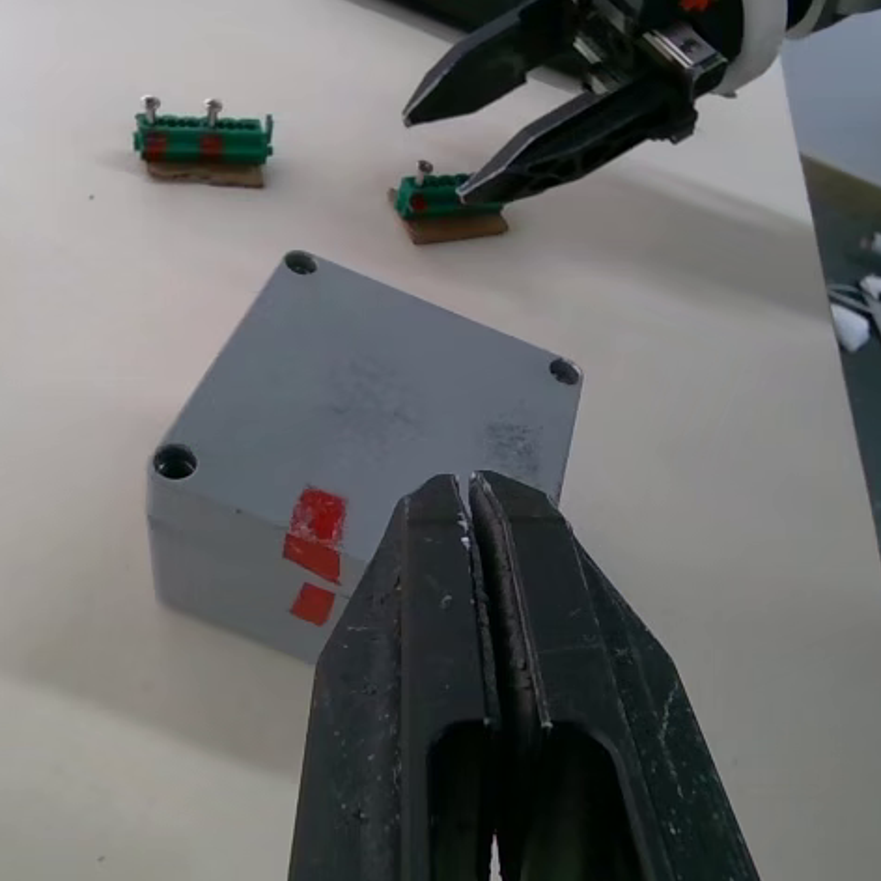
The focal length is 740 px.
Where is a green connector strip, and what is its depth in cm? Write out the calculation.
Location: (172, 140)
Endpoints: (133, 139), (271, 141)
Span in pixels = √((271 - 133)² + (141 - 139)²) = 138 px
Real span ≈ 4.9 cm
Distance = focal length × real span / span in pixels = 740 × 4.9 / 138 = 26.3 cm
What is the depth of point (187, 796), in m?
0.15
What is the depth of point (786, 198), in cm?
38.3
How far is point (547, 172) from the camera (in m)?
0.25
